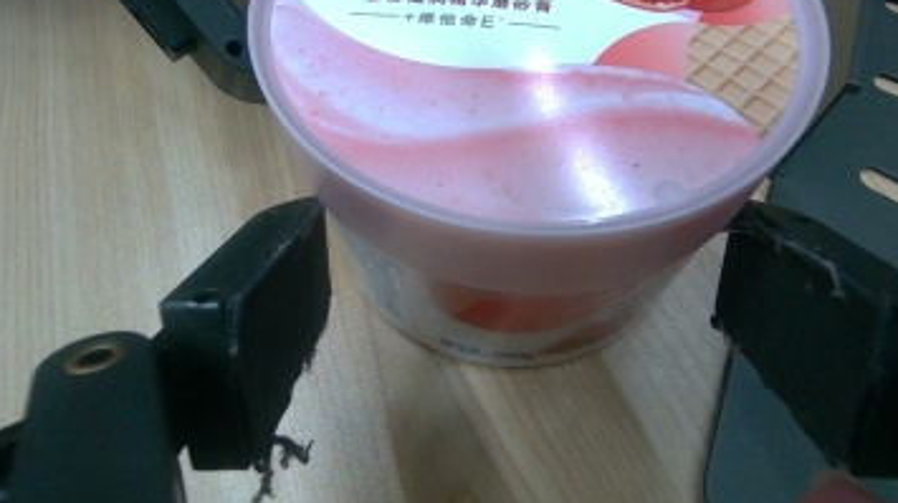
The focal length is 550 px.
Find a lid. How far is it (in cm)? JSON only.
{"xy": [542, 64], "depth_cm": 7.5}
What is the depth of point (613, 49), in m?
0.076
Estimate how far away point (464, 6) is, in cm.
8.0
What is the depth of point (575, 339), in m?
0.098
